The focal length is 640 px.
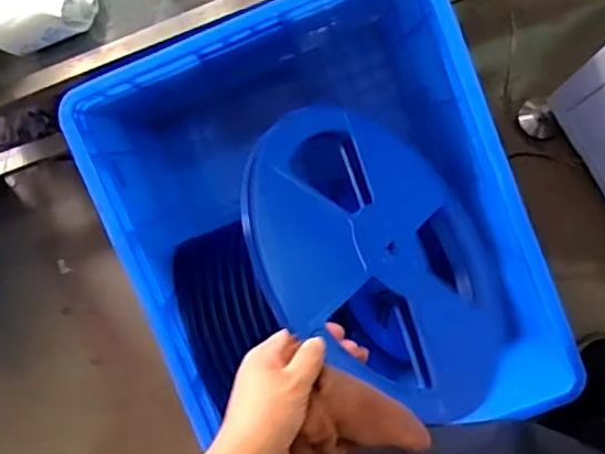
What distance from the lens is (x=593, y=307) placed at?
1.204 m

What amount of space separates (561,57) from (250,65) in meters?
0.601

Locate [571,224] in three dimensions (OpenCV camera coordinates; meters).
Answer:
(0.496, -0.005, 1.216)

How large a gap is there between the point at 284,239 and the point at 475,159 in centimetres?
38.9

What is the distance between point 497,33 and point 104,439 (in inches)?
45.15

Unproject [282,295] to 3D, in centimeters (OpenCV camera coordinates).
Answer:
(-1.6, 5.5, 51.4)

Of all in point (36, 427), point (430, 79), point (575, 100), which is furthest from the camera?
point (36, 427)

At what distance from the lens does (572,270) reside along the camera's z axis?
1221 mm

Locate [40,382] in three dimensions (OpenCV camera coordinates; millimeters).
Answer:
(-528, 314, 1256)

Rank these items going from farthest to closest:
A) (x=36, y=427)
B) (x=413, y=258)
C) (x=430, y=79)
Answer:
1. (x=36, y=427)
2. (x=430, y=79)
3. (x=413, y=258)

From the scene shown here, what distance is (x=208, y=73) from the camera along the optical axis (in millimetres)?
1079

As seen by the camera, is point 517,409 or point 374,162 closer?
point 374,162

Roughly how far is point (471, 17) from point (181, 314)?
0.846 meters

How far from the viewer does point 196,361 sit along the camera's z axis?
2.802ft

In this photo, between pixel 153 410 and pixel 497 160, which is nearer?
pixel 497 160

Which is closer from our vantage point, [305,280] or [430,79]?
[305,280]

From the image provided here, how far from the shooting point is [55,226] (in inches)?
48.83

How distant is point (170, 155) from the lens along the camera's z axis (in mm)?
1096

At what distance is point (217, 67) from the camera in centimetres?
108.1

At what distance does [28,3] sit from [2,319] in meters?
0.724

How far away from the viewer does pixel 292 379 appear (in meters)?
0.463

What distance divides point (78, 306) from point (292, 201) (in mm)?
864

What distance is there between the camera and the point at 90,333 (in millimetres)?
1287
